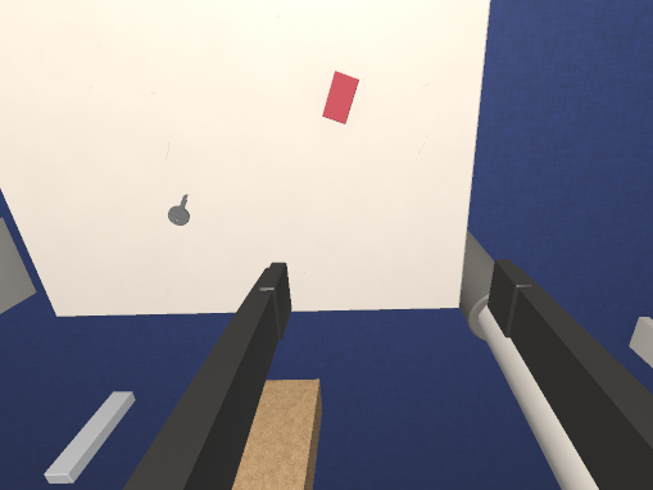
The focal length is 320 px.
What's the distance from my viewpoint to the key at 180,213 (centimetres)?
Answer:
Estimated at 44.6 centimetres.
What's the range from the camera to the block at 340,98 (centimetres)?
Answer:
35.2 centimetres from the camera.
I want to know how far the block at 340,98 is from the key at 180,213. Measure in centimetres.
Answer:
The distance is about 25.8 centimetres.
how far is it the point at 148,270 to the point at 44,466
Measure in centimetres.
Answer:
approx 215.6 centimetres
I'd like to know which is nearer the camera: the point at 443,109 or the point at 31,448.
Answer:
The point at 443,109, by the look of it.
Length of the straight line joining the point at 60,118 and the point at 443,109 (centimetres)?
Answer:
About 45.6 centimetres.
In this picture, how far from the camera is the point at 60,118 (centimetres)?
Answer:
Around 41.2 centimetres.
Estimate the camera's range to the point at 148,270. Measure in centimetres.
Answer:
Somewhere near 49.3 centimetres.
